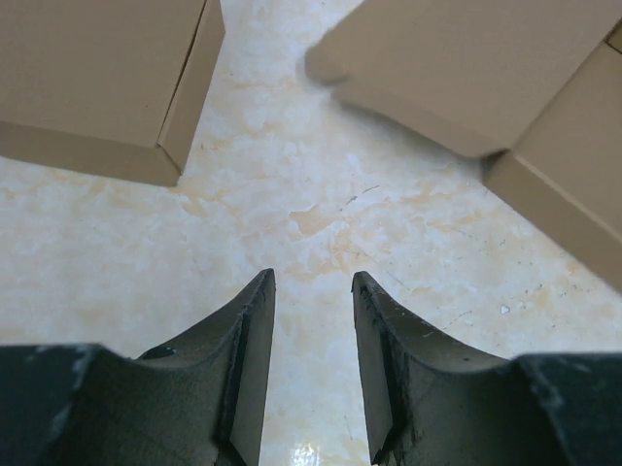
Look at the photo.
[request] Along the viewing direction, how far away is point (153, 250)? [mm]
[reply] I'd say 354 millimeters.
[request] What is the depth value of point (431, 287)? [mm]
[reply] The depth is 356 millimeters.
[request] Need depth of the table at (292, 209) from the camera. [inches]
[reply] I'd say 14.6 inches.
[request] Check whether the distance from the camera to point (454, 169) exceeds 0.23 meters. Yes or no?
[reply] Yes.
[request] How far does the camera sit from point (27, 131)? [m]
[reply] 0.322 meters from the camera.
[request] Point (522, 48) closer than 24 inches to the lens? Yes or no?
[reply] Yes.
